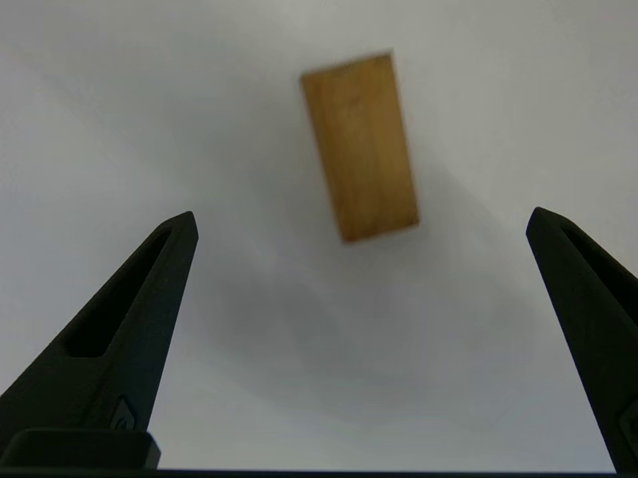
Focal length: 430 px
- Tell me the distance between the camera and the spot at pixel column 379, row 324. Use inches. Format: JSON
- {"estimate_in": 9.0}
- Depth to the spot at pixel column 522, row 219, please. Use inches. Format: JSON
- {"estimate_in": 8.5}
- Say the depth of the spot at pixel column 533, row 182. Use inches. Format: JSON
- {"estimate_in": 8.3}
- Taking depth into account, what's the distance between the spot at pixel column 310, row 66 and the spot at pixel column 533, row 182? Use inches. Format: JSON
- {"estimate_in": 4.8}
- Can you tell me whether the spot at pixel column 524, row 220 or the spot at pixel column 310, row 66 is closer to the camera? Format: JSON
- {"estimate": "spot at pixel column 310, row 66"}
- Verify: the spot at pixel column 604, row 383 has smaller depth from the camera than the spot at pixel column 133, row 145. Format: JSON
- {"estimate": true}
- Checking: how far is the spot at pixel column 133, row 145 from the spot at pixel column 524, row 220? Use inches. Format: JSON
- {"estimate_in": 7.5}
